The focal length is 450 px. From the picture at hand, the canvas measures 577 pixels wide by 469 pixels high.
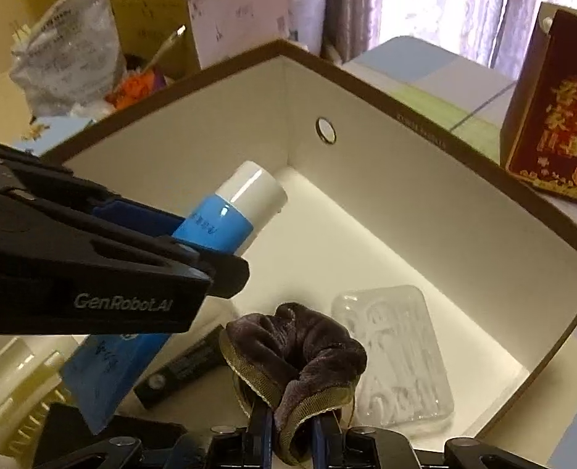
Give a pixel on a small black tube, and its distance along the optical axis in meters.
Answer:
[184,369], 0.261 meters

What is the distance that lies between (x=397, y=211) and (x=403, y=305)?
66 mm

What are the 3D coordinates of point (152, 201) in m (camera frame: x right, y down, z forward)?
(-0.094, -0.024, 0.309)

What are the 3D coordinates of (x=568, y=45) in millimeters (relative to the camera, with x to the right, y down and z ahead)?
(183, -132, 247)

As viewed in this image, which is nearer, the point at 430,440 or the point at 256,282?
the point at 430,440

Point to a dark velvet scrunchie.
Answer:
[298, 360]

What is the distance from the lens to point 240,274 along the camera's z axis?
199 millimetres

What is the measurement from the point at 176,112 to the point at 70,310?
0.675 ft

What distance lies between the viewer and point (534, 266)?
0.700 ft

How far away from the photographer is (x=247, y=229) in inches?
8.07

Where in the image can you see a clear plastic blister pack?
(390, 360)

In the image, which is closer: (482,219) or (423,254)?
(482,219)

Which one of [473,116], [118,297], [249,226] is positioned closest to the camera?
[118,297]

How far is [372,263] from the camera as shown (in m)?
0.317

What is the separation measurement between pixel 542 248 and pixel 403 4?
1.401 meters

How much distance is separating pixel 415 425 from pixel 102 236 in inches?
7.51

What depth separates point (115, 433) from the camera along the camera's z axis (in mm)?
201

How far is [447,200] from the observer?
249mm

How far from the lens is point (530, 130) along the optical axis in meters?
0.314

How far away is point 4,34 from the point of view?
3.917ft
